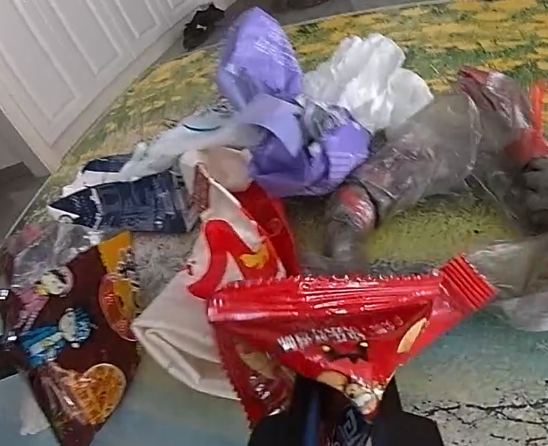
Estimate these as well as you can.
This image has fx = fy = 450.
est. distance the red snack packet at (336, 321) to the spot at pixel (76, 43) (centimeters) ... 229.0
deeper of the spot at pixel (152, 95) and the spot at pixel (90, 63) ... spot at pixel (90, 63)
the purple bag depth (from camera) (centimeters) ... 19.5
depth at the spot at pixel (89, 48) (centimeters) ... 200.6
